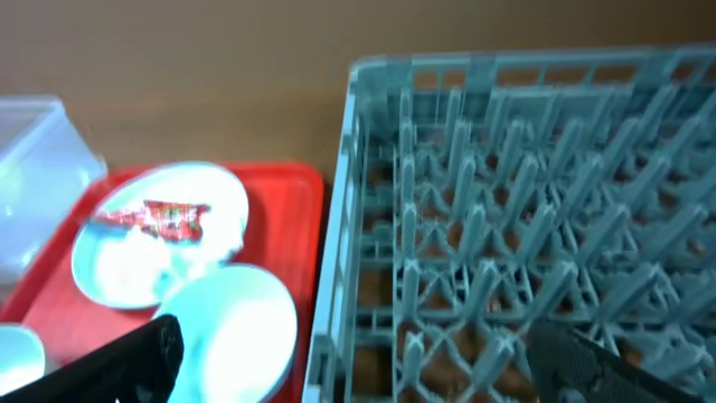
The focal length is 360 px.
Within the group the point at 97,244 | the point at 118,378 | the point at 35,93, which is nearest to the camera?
the point at 118,378

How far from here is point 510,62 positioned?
39.9 cm

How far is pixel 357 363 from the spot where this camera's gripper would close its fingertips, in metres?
0.22

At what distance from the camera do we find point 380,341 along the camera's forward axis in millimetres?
298

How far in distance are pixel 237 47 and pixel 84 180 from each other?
277 mm

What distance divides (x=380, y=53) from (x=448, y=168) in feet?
0.72

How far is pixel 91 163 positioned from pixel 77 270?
0.569ft

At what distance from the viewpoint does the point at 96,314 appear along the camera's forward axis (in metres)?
0.35

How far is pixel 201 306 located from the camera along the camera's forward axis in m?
0.31

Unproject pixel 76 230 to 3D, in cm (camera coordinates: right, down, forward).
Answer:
(-31.9, 3.4, 41.3)

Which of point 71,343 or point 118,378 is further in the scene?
point 71,343

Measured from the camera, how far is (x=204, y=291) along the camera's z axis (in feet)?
1.02

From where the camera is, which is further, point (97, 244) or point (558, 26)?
point (558, 26)

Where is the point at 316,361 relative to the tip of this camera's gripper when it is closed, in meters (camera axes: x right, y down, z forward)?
(-0.022, 0.059, 0.116)

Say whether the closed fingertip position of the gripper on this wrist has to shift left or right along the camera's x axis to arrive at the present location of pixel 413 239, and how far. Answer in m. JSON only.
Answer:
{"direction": "right", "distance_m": 0.050}

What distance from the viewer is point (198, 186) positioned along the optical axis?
439mm

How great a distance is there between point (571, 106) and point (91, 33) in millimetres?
662

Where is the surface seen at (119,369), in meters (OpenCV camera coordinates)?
(-0.046, 0.033, 0.070)

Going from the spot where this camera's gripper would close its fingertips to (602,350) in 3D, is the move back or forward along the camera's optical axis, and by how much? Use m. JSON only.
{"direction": "back", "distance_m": 0.023}

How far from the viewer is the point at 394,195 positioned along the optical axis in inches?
15.41

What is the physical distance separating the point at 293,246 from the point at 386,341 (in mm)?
139

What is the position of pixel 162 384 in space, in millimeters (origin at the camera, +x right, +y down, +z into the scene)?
(-46, 44, 86)

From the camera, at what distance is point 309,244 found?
1.243 feet

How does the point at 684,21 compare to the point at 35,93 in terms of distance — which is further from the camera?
the point at 35,93

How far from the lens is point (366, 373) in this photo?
289mm

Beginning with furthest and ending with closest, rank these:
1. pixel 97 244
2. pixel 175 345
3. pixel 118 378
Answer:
pixel 97 244, pixel 175 345, pixel 118 378

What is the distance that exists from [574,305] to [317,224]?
24.9cm
